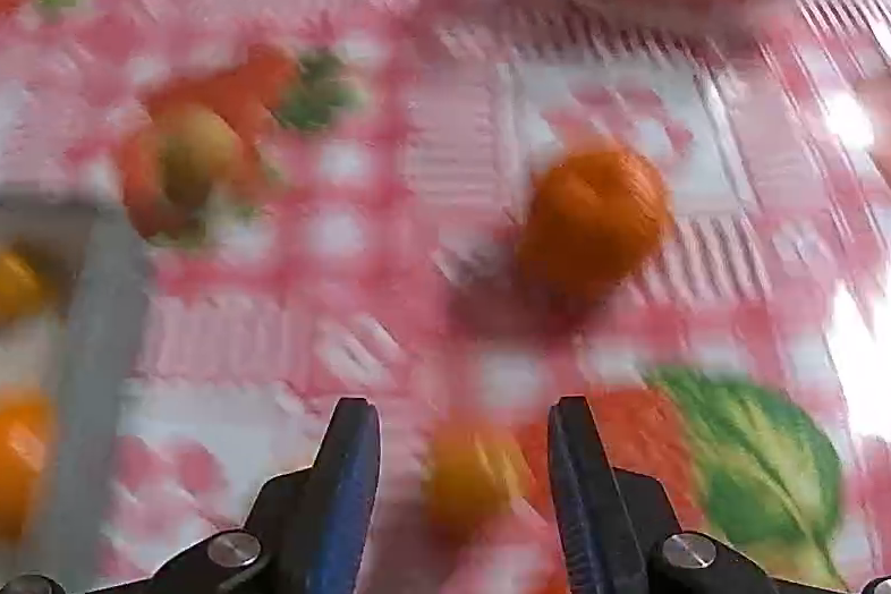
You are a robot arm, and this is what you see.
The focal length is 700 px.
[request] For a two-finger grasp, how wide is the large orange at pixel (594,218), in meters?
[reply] approx. 0.034 meters
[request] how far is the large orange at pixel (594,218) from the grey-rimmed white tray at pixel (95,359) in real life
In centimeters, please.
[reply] approx. 12.4 centimeters
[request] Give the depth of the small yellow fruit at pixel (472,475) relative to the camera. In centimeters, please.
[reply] approx. 14.1 centimeters
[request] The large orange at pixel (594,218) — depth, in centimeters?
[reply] approx. 16.6 centimeters
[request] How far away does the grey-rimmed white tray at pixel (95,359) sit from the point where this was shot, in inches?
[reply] approx. 5.8 inches
